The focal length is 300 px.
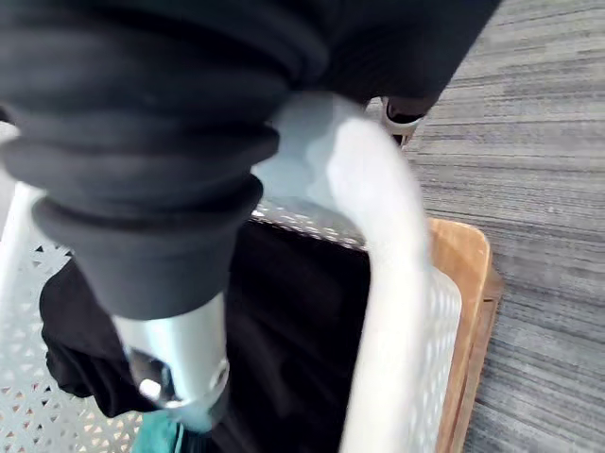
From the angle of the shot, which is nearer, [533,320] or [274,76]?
[274,76]

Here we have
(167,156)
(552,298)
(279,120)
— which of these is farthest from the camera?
(552,298)

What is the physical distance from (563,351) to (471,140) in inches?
13.36

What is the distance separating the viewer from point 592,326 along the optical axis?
378 mm

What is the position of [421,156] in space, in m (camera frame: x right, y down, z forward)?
(0.245, -0.156, 0.551)

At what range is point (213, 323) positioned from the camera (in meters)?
0.106

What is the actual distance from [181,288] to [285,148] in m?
0.064

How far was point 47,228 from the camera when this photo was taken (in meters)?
0.073

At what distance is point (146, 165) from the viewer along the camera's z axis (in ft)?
0.198

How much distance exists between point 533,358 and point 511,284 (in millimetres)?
102

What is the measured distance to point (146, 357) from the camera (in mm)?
107

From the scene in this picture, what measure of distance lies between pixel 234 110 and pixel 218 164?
0.038 ft

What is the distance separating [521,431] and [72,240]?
22.29 inches

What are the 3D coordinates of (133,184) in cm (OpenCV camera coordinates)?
(-3.2, -1.2, 6.2)

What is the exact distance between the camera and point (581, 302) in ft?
1.273

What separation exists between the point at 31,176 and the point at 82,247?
19 millimetres

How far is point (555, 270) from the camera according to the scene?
0.410m

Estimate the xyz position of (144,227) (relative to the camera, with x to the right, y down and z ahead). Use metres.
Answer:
(-0.034, -0.003, 0.070)

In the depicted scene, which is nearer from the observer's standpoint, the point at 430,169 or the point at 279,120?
the point at 279,120

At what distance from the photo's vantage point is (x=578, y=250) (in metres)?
0.400

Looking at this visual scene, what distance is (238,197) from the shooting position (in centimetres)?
7.9

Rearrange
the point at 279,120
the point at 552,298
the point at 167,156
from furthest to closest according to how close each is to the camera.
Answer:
the point at 552,298 > the point at 279,120 > the point at 167,156

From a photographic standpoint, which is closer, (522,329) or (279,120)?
(279,120)
